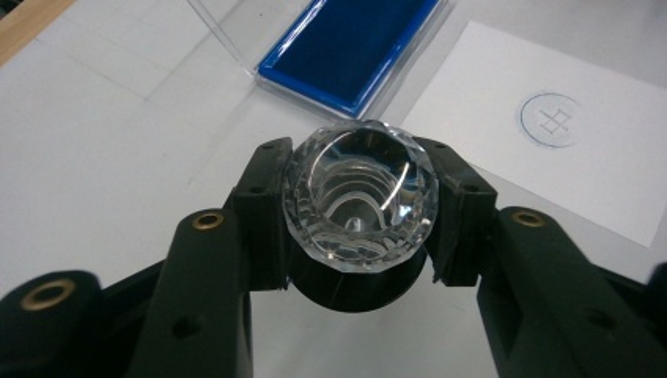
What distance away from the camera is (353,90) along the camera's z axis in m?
0.223

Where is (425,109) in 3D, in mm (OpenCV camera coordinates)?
(61, -53, 228)

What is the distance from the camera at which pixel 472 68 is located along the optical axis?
23.6cm

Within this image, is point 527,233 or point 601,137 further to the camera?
point 601,137

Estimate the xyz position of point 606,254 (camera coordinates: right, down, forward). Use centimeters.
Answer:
(14.5, 3.4, 18.0)

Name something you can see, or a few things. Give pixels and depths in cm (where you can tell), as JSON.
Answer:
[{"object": "white card", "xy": [472, 95], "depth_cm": 22.8}, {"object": "round stamp", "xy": [359, 197]}]

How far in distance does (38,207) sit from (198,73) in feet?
0.487

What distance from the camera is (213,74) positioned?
26.6 centimetres

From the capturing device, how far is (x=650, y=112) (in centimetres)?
20.7

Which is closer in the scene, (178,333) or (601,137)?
(178,333)

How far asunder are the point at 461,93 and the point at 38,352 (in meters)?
0.238

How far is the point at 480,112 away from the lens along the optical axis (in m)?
0.222

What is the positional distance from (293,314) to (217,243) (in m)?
0.131

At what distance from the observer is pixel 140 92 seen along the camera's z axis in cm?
26.9

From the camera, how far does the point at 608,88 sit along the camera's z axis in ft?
0.710

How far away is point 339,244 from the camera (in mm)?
88

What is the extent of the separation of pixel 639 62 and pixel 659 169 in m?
0.077

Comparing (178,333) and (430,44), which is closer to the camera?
(178,333)
